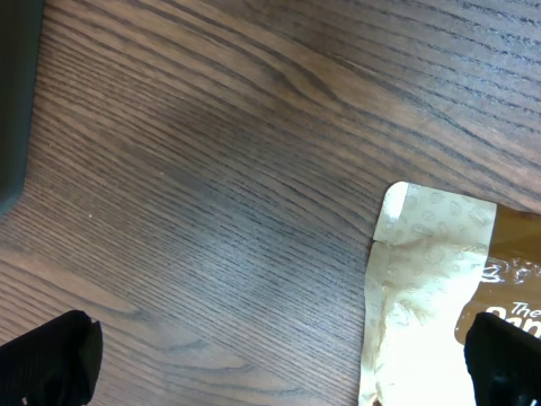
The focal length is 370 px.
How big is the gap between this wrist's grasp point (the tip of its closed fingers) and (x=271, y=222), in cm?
8.3

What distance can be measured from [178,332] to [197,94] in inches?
5.25

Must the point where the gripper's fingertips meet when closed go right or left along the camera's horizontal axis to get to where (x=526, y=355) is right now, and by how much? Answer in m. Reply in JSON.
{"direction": "right", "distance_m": 0.052}

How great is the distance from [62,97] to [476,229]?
197 mm

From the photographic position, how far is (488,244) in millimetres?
153

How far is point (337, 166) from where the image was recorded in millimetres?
158

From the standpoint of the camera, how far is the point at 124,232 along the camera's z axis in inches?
7.63

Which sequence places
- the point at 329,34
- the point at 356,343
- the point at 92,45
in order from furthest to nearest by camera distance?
the point at 356,343 > the point at 92,45 > the point at 329,34

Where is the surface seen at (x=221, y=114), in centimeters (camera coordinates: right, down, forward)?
(-2.2, -3.9, 16.1)

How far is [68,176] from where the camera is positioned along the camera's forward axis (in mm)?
189

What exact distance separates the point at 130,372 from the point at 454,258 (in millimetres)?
202

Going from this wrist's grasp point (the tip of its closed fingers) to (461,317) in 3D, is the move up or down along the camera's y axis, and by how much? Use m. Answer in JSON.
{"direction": "down", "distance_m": 0.019}

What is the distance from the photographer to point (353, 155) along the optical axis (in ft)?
0.510

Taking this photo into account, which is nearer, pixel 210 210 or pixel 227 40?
pixel 227 40

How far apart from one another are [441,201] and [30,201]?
209mm

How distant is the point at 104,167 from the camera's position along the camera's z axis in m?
0.183

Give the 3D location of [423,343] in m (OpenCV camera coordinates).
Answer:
(0.075, 0.069, 0.178)

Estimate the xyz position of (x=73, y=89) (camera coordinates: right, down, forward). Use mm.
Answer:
(-93, -53, 171)

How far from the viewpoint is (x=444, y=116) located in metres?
0.143

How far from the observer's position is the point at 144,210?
0.186 m

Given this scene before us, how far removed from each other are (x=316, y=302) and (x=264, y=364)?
5.3cm

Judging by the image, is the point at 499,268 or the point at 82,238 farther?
the point at 82,238

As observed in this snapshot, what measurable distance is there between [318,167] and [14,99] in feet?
0.461

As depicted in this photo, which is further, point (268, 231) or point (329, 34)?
point (268, 231)

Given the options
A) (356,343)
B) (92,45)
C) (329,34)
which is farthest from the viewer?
(356,343)

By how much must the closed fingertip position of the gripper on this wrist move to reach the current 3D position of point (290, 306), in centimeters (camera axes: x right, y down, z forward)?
(1.1, 1.9, 9.3)

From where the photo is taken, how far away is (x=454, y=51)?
0.135m
